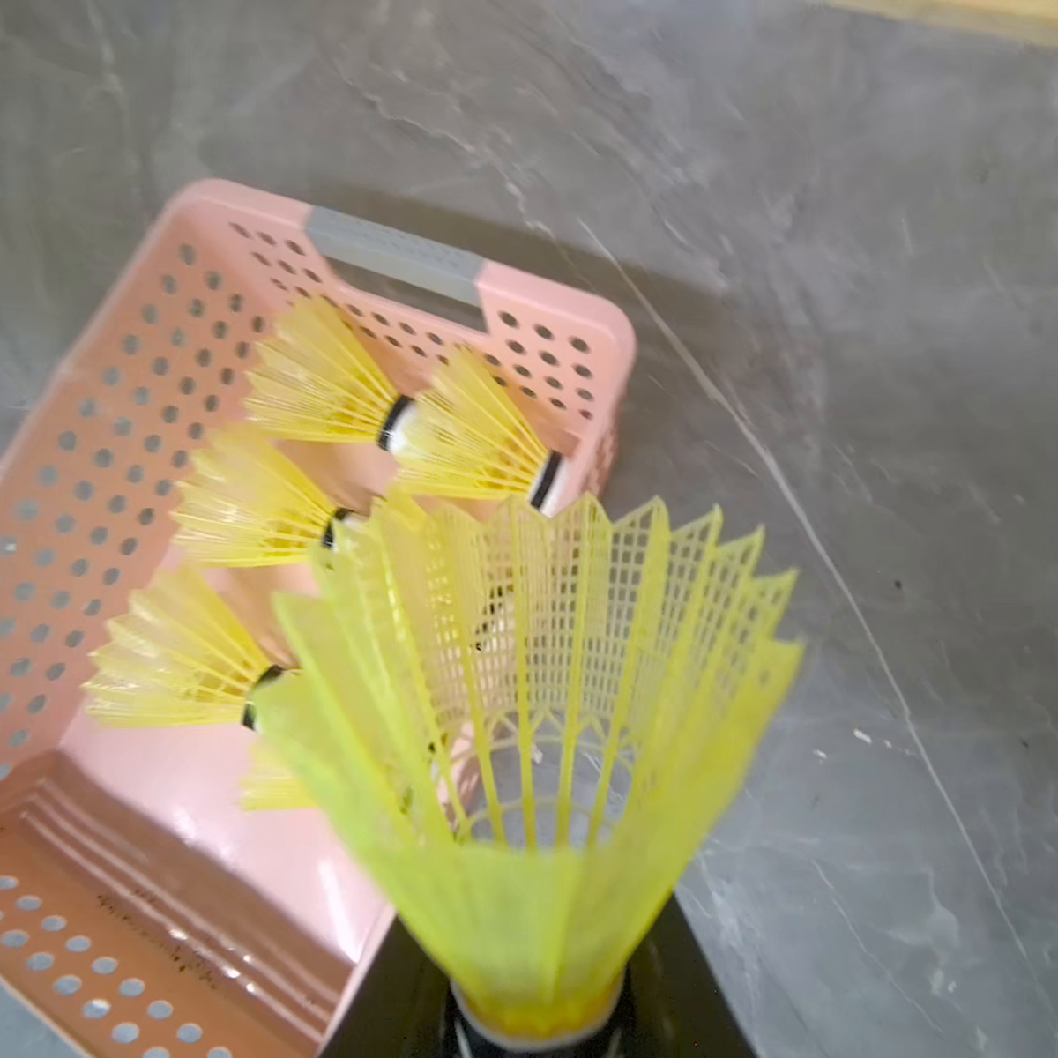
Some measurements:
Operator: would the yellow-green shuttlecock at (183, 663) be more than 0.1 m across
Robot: no
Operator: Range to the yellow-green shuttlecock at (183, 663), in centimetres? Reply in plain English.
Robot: The depth of the yellow-green shuttlecock at (183, 663) is 25.2 cm.
